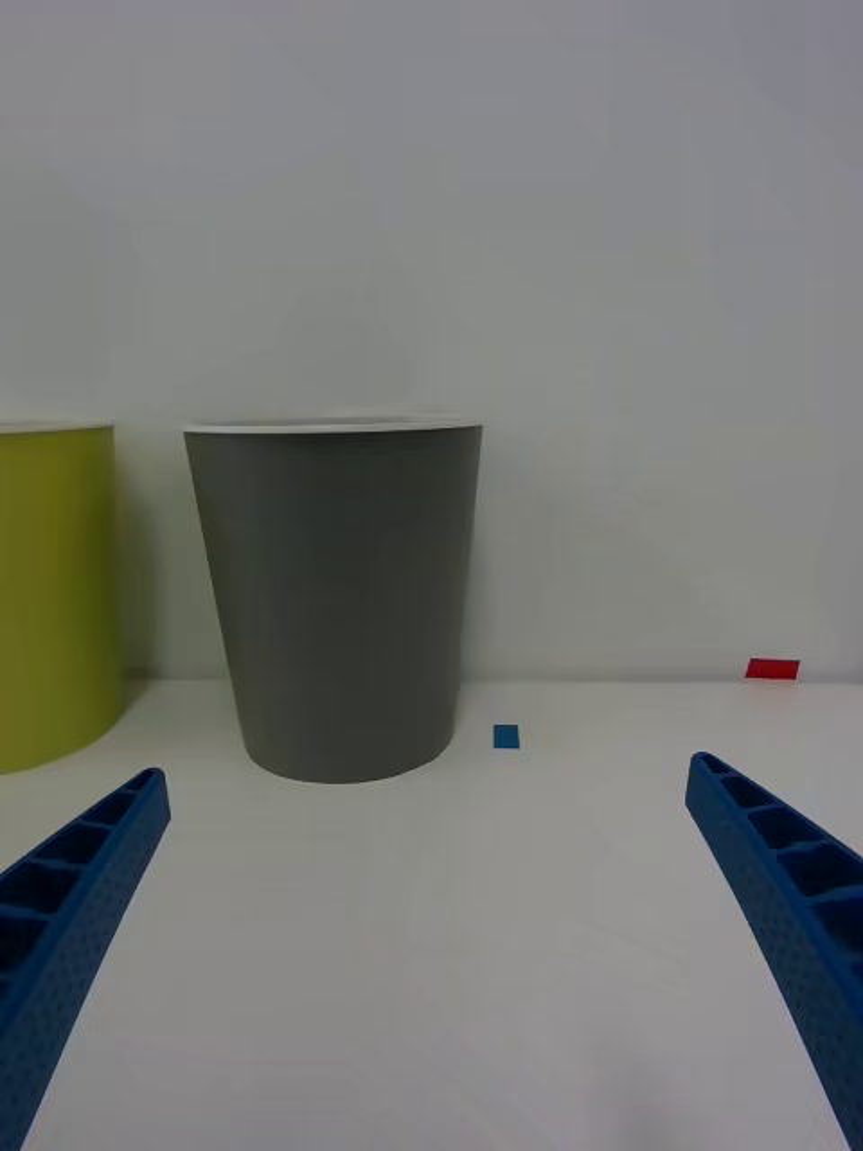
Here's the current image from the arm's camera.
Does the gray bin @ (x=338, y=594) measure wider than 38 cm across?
no
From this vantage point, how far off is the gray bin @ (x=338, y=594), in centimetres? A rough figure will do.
Looks like 41 cm.
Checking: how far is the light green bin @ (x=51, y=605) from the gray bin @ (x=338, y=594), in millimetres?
About 202 mm apart.
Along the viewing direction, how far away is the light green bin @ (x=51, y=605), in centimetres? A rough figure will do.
Somewhere near 46 cm.
